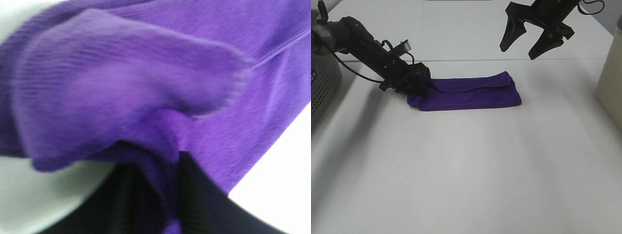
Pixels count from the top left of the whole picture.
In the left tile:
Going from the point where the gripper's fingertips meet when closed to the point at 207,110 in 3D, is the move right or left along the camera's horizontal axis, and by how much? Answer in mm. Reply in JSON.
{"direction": "right", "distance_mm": 33}

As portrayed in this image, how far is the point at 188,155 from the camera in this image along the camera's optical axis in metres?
0.11

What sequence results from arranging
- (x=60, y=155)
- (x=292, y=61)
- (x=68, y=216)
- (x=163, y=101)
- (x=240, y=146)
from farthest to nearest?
(x=292, y=61) > (x=240, y=146) > (x=163, y=101) > (x=60, y=155) > (x=68, y=216)

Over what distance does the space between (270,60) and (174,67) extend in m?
0.10

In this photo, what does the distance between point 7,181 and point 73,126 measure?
3.1 centimetres

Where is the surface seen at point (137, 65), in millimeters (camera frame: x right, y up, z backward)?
(-9, 20, -118)

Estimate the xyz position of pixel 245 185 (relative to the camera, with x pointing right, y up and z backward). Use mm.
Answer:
(68, -59, -179)

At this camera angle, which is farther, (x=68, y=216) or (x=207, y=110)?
(x=207, y=110)

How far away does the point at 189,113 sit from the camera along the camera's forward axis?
145 mm

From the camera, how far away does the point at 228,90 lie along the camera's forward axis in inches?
6.30

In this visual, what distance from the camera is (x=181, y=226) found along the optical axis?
0.09 meters

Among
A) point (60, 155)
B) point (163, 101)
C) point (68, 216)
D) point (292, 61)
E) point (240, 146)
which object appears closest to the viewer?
point (68, 216)

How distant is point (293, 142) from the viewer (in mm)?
214

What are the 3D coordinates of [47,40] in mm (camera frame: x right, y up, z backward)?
(-45, 28, -102)

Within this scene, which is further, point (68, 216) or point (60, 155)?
point (60, 155)

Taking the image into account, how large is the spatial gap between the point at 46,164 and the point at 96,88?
0.124 ft

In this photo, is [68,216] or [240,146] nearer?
[68,216]

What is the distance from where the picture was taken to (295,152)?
0.22 meters

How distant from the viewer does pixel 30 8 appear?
9.5 centimetres

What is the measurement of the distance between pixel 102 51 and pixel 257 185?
157 millimetres

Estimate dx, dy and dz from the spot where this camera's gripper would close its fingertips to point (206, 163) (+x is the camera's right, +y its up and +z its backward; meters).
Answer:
(0.033, -0.004, -0.033)

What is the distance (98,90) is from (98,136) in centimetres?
2.0

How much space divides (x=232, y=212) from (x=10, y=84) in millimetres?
92

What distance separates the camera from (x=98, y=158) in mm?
111

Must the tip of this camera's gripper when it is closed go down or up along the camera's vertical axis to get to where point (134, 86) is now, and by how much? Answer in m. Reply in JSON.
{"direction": "up", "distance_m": 0.041}

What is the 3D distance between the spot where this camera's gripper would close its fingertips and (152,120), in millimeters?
25

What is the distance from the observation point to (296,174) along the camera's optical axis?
222mm
